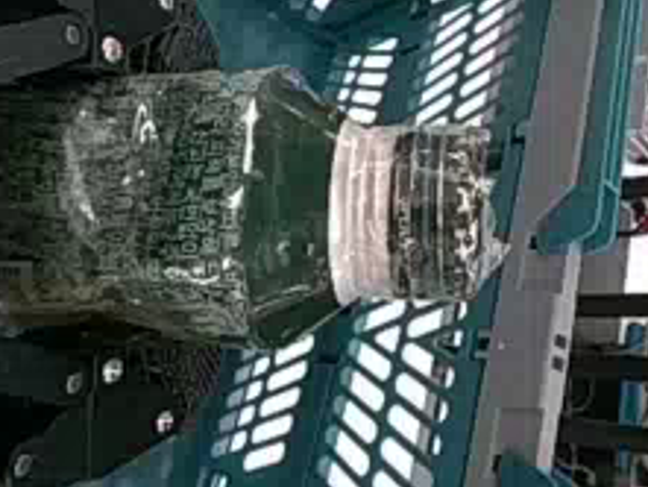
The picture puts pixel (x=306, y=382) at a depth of 32.5 centimetres.
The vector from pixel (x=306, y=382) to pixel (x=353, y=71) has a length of 20.4 centimetres.
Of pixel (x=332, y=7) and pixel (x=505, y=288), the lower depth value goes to pixel (x=505, y=288).
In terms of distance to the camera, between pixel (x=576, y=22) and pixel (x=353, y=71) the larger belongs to pixel (x=353, y=71).
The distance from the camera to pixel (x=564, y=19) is 25.9 centimetres.
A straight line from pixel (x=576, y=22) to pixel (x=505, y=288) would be 12.1 centimetres long.
